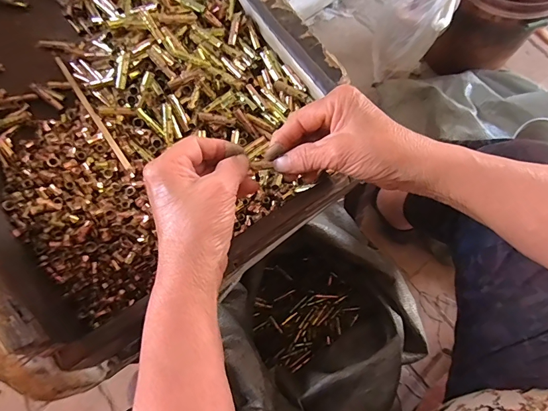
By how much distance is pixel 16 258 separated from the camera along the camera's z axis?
12.50 inches

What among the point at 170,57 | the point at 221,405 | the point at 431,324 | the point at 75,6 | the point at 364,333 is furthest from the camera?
the point at 431,324

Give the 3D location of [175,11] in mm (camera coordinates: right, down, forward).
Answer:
(-106, -215, 428)

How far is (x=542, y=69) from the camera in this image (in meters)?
0.913

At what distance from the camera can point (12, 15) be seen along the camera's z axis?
47.1cm

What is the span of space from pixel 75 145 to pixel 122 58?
0.104 metres

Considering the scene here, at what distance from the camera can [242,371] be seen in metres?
0.466

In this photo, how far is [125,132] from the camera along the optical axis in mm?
395

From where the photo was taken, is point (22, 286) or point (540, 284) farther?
point (540, 284)

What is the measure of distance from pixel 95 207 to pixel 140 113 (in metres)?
0.111

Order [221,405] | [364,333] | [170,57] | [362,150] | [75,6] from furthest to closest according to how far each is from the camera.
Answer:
[364,333]
[75,6]
[170,57]
[362,150]
[221,405]

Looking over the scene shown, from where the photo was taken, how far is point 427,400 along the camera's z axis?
50.0cm

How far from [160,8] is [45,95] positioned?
158 millimetres

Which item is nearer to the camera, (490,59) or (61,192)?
(61,192)

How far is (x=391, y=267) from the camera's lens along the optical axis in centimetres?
53.5

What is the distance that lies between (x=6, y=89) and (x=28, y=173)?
0.448 feet

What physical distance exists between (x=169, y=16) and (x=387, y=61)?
0.561 metres

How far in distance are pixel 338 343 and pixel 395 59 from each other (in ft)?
2.001

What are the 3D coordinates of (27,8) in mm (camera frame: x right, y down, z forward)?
(-288, -233, 474)

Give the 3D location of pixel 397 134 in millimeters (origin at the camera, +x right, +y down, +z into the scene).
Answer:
(97, -55, 282)

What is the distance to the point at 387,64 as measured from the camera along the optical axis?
0.830 metres

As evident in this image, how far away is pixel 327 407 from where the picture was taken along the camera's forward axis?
0.481 metres

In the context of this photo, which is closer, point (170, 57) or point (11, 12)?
point (170, 57)
